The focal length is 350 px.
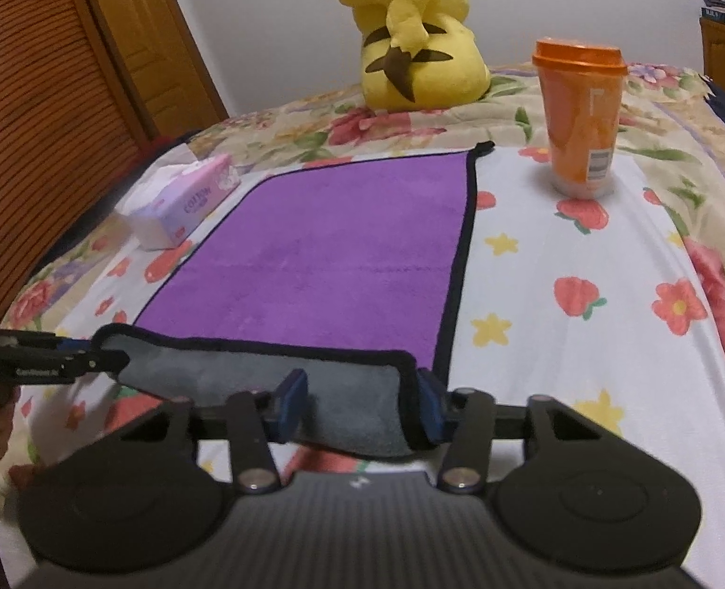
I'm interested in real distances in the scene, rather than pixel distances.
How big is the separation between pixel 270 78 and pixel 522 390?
6.353 feet

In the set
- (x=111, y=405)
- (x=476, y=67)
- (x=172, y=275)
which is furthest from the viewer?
(x=476, y=67)

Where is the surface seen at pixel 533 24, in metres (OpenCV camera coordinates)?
(0.723, -1.141, 1.003)

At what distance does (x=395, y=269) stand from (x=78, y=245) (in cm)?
69.4

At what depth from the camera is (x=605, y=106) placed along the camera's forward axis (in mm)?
189

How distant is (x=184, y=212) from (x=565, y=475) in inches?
18.28

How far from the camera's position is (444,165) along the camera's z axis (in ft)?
1.14

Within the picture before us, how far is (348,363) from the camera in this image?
0.19 m

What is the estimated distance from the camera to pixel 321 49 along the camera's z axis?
4.537 ft

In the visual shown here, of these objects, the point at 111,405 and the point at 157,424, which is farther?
the point at 111,405

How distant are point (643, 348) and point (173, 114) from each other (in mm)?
1973

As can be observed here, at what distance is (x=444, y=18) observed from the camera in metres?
0.47

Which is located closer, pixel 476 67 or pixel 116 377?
pixel 116 377

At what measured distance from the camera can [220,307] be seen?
10.84 inches

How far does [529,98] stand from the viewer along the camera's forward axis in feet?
1.63

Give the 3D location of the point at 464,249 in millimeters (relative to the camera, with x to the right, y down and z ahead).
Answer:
(74, -33, 245)

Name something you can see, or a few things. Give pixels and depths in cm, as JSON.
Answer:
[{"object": "orange cup", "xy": [579, 121], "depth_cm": 20.8}]

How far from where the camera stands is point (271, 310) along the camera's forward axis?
0.25 meters
